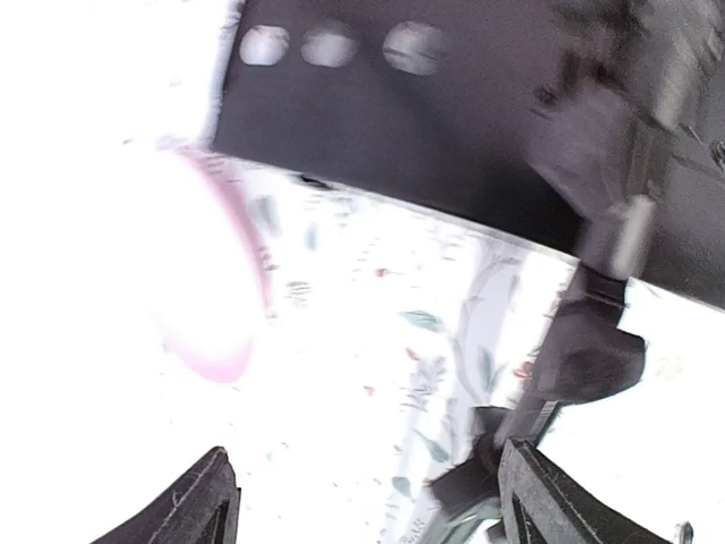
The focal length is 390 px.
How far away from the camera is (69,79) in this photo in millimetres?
256

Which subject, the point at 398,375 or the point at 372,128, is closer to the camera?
the point at 372,128

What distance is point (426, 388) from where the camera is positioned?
22.9 cm

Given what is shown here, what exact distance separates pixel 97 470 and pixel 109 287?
30.8 cm

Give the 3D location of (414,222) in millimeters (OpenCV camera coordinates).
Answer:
(26, -25, 200)

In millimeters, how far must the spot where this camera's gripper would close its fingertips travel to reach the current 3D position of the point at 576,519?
55

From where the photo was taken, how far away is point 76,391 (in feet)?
1.237

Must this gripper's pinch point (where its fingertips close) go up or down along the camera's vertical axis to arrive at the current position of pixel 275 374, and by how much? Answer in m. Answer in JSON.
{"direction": "down", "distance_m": 0.035}

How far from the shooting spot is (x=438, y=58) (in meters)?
0.137

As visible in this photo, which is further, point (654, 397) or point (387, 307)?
point (387, 307)

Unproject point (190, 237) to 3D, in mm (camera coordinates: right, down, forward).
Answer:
(-148, -27, 306)

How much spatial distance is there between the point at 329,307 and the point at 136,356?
14.04 inches

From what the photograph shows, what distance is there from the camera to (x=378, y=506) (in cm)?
29.8

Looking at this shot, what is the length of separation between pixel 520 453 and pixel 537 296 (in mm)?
106

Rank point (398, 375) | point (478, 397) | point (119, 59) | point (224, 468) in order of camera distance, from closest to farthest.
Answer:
point (224, 468) → point (478, 397) → point (398, 375) → point (119, 59)

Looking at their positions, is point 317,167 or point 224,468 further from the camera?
point 317,167

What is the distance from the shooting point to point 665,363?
146 millimetres

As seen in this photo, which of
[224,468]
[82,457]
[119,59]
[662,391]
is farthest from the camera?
[82,457]

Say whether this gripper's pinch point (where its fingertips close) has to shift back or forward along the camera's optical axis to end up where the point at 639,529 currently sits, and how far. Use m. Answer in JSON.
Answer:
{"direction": "back", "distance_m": 0.047}

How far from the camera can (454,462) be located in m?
0.236

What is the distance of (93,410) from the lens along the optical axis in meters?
0.407

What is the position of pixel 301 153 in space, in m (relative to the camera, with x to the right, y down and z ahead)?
(-0.029, -0.055, 0.175)

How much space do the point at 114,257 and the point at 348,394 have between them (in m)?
0.313

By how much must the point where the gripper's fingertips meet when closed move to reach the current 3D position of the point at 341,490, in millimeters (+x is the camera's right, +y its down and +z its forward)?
(-22, 152, 226)

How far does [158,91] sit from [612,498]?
0.471 m

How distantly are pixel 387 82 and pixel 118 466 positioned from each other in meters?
0.640

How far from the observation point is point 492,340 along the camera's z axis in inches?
7.72
